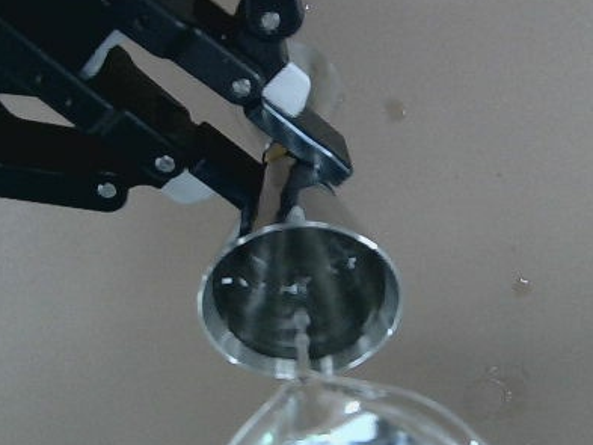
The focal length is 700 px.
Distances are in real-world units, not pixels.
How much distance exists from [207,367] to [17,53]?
1.112ft

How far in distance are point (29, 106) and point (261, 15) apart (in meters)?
0.278

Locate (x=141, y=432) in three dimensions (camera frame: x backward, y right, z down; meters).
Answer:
(-0.488, -0.108, 0.146)

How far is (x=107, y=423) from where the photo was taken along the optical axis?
48.4 centimetres

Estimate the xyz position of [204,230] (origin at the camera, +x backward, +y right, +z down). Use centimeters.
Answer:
(-43.0, -5.7, 0.5)

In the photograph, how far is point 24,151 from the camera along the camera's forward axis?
185 millimetres

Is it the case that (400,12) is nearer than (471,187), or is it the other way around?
(400,12)

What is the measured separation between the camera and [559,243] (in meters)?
0.441

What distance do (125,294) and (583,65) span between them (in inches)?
12.11

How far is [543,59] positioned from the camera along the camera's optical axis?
39.5 centimetres

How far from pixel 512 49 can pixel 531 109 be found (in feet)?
0.125

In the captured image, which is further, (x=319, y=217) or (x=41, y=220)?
(x=41, y=220)

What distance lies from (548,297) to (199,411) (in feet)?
0.804

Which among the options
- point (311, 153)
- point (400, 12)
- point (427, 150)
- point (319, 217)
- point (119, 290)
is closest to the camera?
point (319, 217)

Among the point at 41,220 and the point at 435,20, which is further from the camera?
the point at 41,220

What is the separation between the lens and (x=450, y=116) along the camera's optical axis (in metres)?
0.406

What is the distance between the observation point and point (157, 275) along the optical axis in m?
0.441

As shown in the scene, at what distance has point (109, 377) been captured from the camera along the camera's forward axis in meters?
0.470

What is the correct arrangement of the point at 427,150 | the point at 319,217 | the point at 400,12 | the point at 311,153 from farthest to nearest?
the point at 427,150 > the point at 400,12 > the point at 311,153 > the point at 319,217

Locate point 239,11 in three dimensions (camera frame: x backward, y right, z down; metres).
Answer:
(-0.166, -0.014, -0.051)

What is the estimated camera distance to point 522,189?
426 millimetres

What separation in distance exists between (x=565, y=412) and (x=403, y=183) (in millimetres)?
211

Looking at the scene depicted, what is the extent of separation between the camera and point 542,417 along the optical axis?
0.493m
